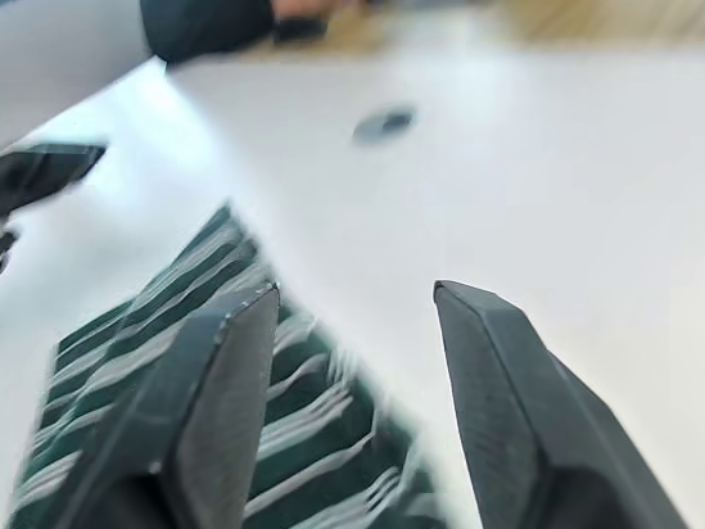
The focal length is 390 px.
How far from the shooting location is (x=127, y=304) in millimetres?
281

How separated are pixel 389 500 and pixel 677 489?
99 mm

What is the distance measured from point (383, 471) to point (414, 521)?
21 millimetres

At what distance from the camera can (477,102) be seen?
0.357 metres

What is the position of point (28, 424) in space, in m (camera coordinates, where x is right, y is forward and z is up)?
(-0.196, 0.228, -0.097)

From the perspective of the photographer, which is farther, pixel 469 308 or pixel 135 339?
pixel 135 339

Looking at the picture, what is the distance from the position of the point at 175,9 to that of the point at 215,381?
33.00 inches

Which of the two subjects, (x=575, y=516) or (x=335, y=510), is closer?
(x=575, y=516)

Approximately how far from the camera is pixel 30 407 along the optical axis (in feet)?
0.777

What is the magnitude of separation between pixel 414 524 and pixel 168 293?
0.220 m

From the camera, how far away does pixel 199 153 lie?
0.453m

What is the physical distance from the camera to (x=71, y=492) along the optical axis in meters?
0.048

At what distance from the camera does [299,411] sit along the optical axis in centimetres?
18.3

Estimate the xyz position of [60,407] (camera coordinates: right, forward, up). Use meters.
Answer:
(-0.177, 0.229, -0.087)

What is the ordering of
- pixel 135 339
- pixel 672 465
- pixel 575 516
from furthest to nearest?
pixel 135 339, pixel 672 465, pixel 575 516

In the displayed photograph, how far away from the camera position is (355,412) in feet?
0.576

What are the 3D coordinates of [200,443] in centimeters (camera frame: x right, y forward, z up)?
(-2.3, 5.8, -2.8)

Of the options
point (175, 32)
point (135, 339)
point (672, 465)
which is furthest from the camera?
point (175, 32)

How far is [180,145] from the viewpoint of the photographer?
0.489 m

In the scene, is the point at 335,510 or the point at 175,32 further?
the point at 175,32

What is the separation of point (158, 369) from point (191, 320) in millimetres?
12

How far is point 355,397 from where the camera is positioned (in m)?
0.181

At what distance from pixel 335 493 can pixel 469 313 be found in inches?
4.66
